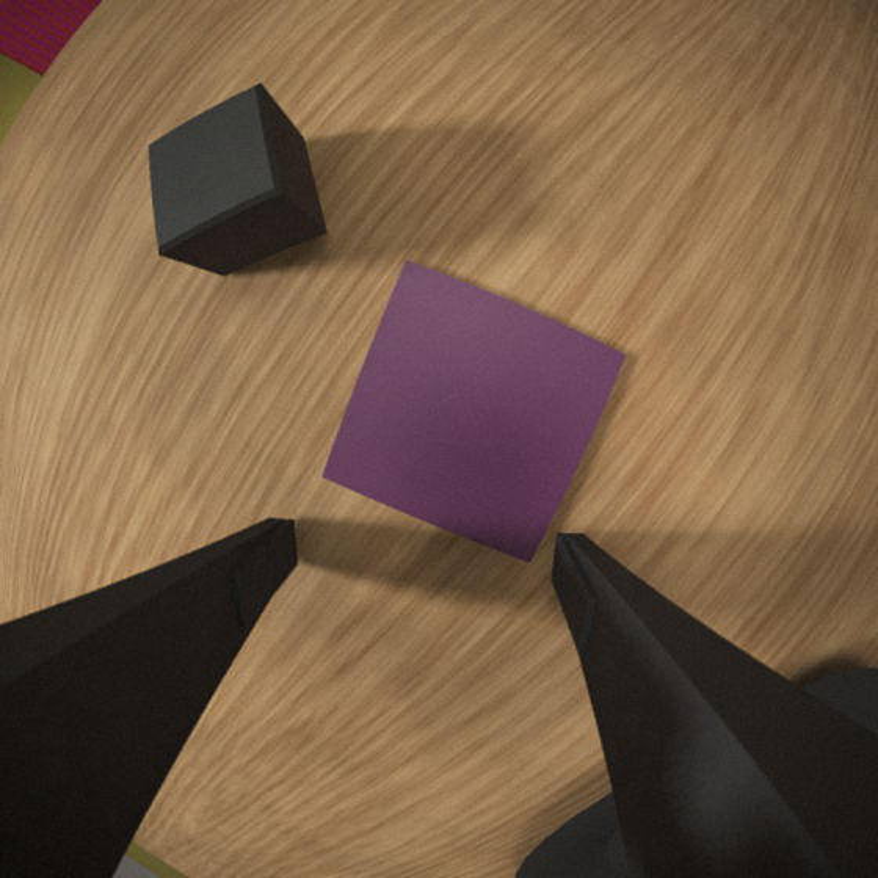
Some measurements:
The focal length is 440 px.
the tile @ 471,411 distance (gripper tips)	4.2 centimetres.
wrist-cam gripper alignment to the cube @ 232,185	Left 3.9 centimetres, then up 9.4 centimetres.
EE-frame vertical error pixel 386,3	Up 18.3 centimetres.
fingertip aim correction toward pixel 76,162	Left 14.6 centimetres, then up 14.7 centimetres.
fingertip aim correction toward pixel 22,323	Left 17.5 centimetres, then up 8.0 centimetres.
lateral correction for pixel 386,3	Left.
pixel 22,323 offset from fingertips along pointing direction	0.6 centimetres.
